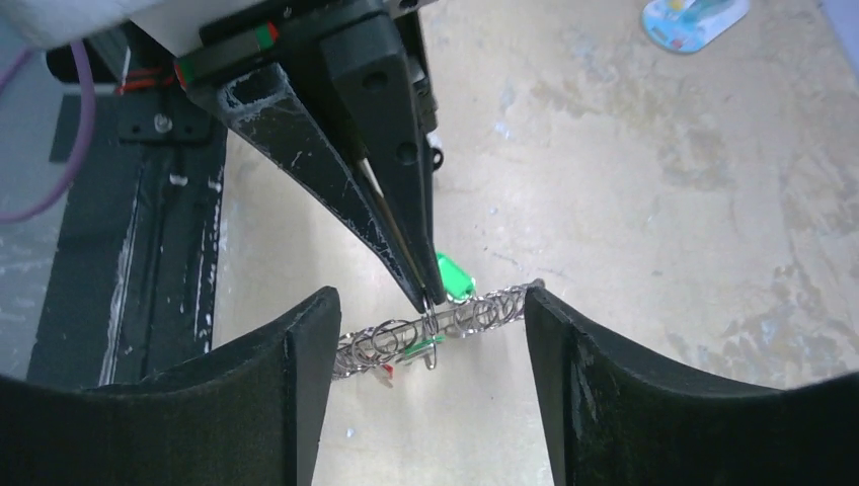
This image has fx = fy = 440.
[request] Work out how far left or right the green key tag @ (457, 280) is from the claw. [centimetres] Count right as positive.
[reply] 1.7
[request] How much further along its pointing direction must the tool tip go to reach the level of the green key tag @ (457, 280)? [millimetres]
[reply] 118
